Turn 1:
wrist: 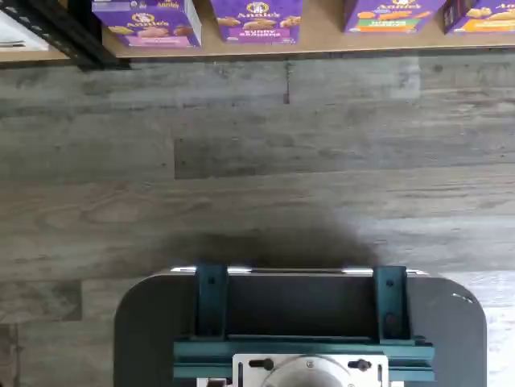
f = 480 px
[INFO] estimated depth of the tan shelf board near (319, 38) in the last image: 36in
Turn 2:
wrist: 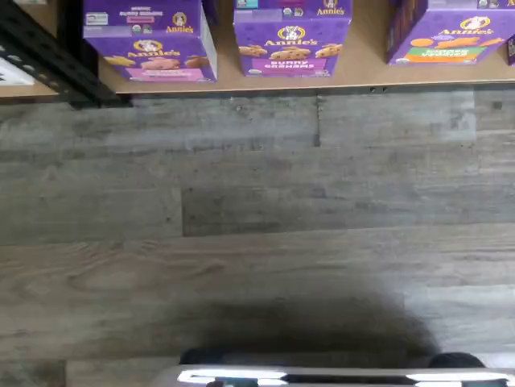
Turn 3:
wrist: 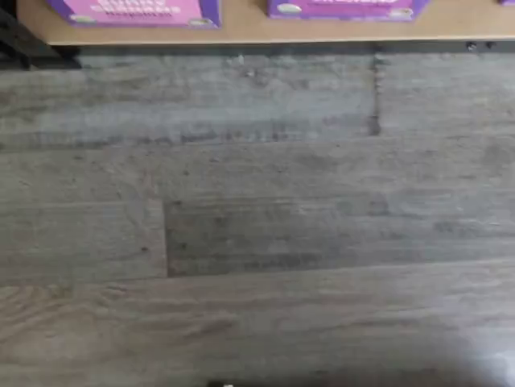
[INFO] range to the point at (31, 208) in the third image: 21in
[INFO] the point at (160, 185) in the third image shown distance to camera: 21in
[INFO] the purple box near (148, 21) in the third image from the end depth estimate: 30in
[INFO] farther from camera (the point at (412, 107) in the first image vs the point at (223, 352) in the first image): The point at (412, 107) in the first image
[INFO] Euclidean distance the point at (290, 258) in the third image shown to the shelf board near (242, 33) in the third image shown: 9in
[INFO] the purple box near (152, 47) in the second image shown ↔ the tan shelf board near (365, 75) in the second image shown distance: 13in
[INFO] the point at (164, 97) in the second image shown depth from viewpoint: 33in
